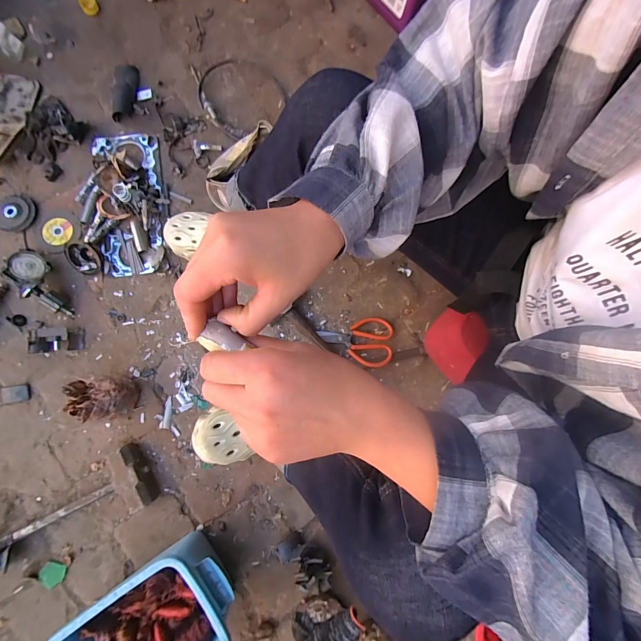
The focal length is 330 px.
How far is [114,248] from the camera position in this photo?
29.00 inches

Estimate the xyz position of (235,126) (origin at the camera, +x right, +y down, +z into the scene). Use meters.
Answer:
(-0.200, -0.453, 0.774)

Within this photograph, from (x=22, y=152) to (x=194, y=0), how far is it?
1.756 ft

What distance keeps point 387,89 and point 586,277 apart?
0.666 ft

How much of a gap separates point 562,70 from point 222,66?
2.664 feet

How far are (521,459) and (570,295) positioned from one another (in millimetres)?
135

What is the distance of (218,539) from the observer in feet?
2.283

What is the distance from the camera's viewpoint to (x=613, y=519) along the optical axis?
225mm

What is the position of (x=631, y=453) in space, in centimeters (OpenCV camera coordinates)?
(20.5, 8.8, 21.8)

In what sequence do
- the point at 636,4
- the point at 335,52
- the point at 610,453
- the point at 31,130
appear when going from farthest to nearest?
the point at 335,52 → the point at 31,130 → the point at 610,453 → the point at 636,4

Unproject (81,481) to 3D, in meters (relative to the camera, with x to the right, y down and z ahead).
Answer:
(-0.496, 0.335, 0.686)

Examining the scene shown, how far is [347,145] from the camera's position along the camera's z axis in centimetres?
25.4

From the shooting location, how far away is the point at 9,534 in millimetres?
643

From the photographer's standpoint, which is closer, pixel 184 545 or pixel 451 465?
pixel 451 465

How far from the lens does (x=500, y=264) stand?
0.423 m

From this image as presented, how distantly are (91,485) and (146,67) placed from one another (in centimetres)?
93.6

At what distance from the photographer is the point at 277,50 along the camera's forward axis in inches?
32.54

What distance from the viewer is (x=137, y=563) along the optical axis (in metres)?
0.676

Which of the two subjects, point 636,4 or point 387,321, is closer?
point 636,4

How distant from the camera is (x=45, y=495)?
0.680 m

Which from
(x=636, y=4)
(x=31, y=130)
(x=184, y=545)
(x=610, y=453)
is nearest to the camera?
(x=636, y=4)

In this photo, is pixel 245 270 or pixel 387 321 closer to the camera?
pixel 245 270

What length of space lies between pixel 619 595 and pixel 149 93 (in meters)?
1.064
